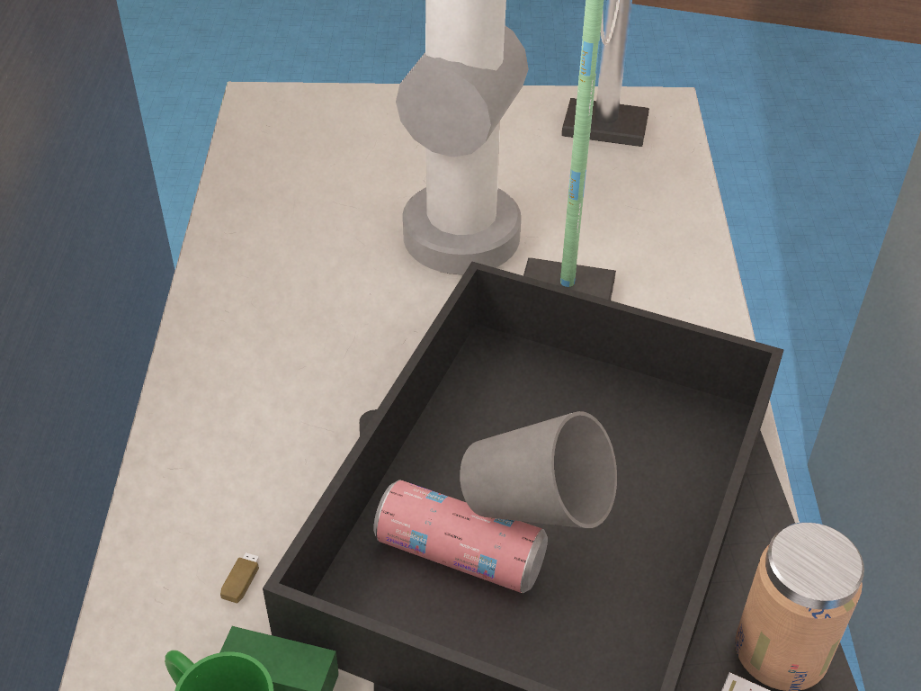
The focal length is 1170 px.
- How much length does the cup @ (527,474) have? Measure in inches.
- 4.7 inches.
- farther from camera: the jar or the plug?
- The plug.
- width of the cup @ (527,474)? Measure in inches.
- 3.0 inches.
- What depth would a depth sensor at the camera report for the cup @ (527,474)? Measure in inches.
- 33.7 inches.
